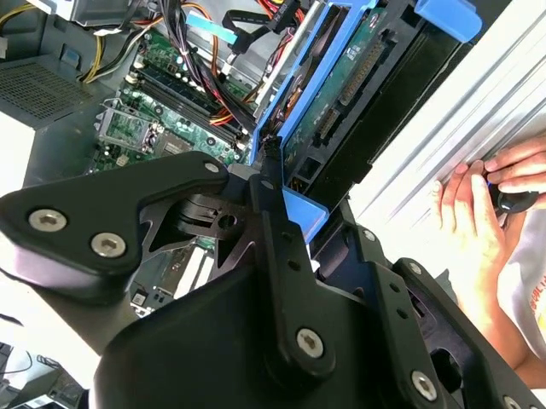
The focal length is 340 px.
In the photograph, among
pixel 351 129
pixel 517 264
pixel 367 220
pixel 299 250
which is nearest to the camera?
pixel 299 250

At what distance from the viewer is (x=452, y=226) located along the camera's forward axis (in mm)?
446

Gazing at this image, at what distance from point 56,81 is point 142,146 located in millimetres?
118

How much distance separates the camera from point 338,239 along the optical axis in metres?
0.128

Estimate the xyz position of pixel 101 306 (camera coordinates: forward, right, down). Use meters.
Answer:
(0.065, -0.033, 0.020)

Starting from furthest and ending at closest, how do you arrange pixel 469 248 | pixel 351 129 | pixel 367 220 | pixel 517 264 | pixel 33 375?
pixel 33 375
pixel 517 264
pixel 367 220
pixel 469 248
pixel 351 129

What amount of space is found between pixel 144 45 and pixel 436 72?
368 millimetres

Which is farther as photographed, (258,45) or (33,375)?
(33,375)

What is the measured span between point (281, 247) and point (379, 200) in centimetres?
42.3

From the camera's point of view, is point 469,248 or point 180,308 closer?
point 180,308

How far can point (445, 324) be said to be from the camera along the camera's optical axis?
9.7cm

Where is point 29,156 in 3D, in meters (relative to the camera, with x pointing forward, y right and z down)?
(0.317, -0.229, -0.044)

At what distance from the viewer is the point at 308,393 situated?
0.201ft

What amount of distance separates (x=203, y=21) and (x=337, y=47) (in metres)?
0.119

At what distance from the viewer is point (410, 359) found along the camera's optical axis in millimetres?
71

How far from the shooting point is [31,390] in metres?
1.995

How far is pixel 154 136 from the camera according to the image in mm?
440

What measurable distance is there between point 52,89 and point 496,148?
53.0cm

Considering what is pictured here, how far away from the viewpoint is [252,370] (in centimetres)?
6.1

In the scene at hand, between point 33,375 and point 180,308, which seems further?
point 33,375

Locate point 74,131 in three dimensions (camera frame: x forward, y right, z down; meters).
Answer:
(0.375, -0.220, -0.080)

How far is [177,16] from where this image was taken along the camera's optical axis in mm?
305

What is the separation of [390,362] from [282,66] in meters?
0.238
